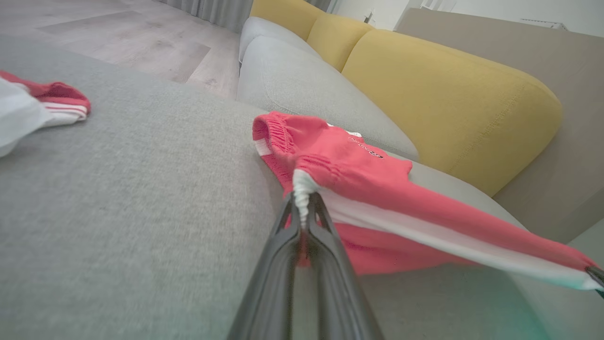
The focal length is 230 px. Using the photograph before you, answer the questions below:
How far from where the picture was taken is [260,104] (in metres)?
0.59

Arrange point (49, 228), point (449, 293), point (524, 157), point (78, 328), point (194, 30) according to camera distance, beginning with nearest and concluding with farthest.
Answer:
point (78, 328) → point (49, 228) → point (449, 293) → point (524, 157) → point (194, 30)

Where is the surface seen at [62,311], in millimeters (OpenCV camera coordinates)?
(-106, 58, 94)

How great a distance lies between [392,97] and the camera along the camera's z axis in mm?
1010

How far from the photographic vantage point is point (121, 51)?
1.20 meters

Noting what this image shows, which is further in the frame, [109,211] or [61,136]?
[61,136]

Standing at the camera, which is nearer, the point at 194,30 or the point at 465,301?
the point at 465,301

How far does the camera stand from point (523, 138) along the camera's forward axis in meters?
0.67

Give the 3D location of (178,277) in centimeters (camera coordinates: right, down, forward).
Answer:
(-6.8, 5.3, 12.4)

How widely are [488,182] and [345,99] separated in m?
0.55

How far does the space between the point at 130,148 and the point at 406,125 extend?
91.9cm

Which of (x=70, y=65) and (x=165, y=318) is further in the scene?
(x=70, y=65)

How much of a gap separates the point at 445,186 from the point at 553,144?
639 millimetres

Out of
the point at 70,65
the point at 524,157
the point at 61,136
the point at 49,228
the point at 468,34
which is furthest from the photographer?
the point at 468,34

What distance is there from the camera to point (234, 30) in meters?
3.04

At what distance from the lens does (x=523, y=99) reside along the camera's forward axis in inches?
24.04

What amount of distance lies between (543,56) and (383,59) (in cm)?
61.6

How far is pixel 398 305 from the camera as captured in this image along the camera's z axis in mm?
171

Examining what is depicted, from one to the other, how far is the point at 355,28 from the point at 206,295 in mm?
1817

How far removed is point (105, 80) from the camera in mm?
245

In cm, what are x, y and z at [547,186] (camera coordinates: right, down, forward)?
(79.6, 1.9, 71.5)

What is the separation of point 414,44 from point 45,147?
1.24m

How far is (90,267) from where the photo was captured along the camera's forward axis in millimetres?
110
